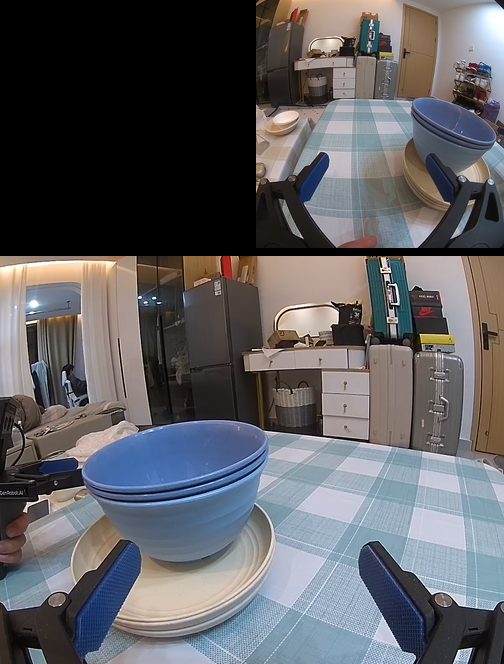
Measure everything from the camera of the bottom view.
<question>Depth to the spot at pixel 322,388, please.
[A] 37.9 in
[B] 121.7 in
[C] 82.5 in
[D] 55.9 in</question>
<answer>C</answer>
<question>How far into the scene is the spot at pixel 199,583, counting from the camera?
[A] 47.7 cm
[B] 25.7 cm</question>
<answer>B</answer>
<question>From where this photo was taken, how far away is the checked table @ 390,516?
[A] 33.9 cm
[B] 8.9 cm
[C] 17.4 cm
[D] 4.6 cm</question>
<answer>A</answer>
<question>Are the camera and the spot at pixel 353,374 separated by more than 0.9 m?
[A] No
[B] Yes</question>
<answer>B</answer>
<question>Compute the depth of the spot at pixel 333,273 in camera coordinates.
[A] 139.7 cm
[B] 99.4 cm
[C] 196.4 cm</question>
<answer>C</answer>
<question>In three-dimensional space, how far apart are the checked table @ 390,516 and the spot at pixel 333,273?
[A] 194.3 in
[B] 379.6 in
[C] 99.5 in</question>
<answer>C</answer>
